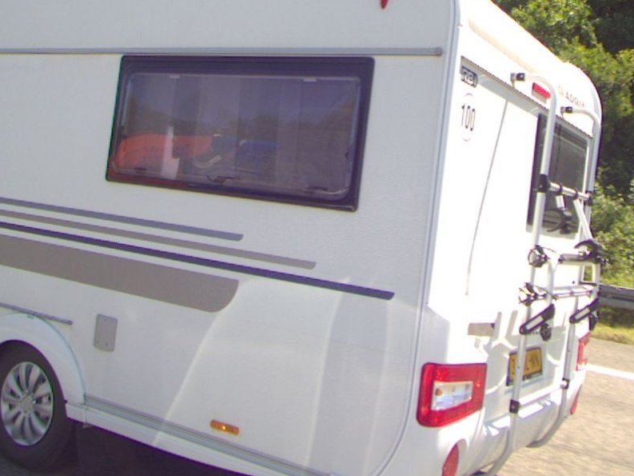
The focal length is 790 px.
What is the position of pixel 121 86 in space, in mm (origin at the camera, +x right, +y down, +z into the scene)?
(-909, -680, 3668)

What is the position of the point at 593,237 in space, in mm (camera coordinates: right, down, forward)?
(892, -3, 2524)

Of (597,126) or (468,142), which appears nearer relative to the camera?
(597,126)

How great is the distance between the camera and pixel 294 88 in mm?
3112

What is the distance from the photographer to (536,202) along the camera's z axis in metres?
2.72

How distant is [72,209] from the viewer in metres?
3.82

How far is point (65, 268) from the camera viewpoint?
382cm

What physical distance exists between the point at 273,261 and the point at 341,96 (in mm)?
691

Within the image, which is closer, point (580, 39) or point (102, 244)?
point (580, 39)

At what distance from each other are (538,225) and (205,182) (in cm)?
143

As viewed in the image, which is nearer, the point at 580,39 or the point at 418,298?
the point at 580,39

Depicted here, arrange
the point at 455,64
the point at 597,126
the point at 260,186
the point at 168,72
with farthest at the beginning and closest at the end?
the point at 168,72
the point at 260,186
the point at 455,64
the point at 597,126

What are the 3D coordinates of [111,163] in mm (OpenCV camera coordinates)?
(-952, -334, 3673)

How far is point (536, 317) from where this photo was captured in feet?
8.49

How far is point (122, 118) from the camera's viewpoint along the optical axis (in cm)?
368

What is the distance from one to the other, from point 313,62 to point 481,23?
2.34ft

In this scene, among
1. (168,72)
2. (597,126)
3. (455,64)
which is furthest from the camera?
(168,72)

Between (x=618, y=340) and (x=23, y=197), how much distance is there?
9.57ft

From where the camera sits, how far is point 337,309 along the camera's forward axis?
2.98m

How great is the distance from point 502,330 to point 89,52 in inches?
94.2

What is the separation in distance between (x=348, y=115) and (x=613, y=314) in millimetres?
1261

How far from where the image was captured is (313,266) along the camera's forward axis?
3055 millimetres

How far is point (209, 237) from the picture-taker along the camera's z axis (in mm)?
3297
